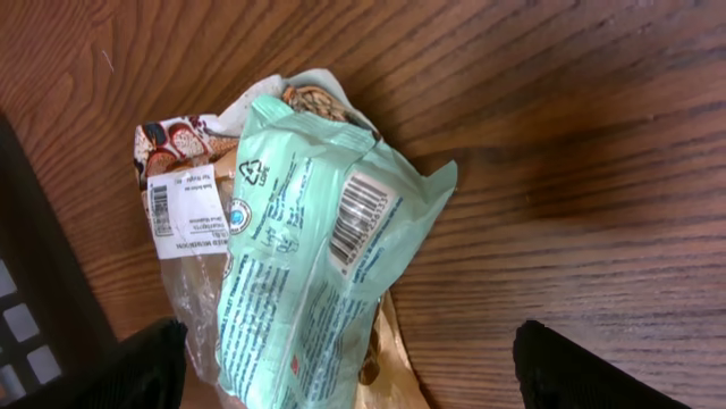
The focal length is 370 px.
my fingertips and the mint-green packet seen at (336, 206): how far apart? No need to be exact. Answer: 4 centimeters
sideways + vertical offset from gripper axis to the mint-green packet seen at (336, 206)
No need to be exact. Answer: left 1 centimeter, up 2 centimeters
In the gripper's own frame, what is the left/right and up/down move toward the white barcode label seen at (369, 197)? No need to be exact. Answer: right 0 centimeters, up 3 centimeters
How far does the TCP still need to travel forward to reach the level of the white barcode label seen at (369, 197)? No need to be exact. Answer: 3 centimeters
